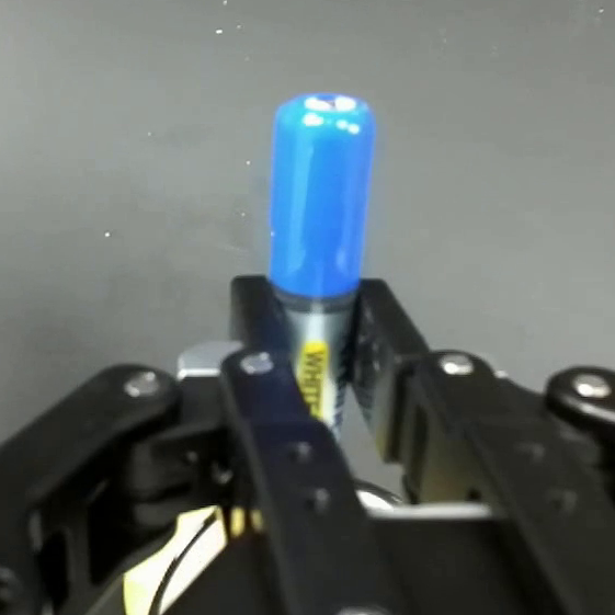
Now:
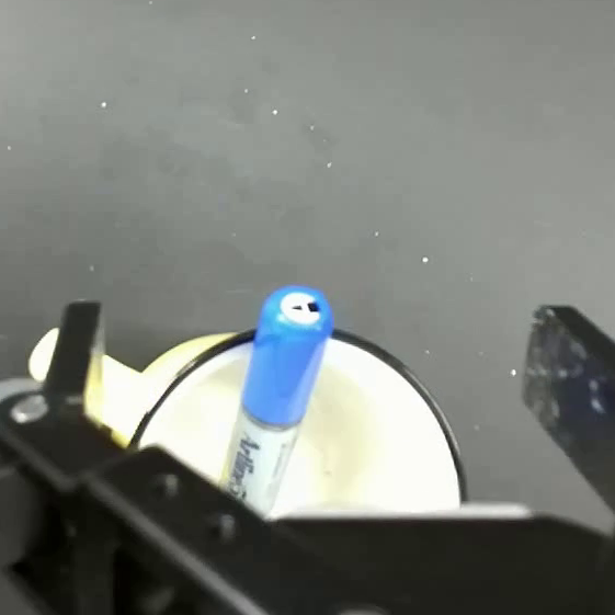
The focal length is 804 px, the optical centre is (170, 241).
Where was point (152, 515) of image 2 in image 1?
on the gripper
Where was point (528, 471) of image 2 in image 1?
hidden
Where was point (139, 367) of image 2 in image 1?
hidden
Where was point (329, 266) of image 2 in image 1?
hidden
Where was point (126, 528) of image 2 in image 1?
on the gripper
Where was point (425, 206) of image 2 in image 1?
[420, 319]
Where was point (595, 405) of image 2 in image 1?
on the gripper
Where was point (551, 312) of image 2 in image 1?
moved
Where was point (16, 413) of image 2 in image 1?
on the gripper
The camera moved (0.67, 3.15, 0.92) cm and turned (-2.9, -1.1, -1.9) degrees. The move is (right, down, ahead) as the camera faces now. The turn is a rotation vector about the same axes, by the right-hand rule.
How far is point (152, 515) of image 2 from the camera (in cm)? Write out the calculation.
In image 1: it moves with the camera, so can't triangulate
Depth ≈ 8.7 cm
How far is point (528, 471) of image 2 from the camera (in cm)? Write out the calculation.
In image 1: hidden, so can't triangulate
Depth ≈ 30.9 cm
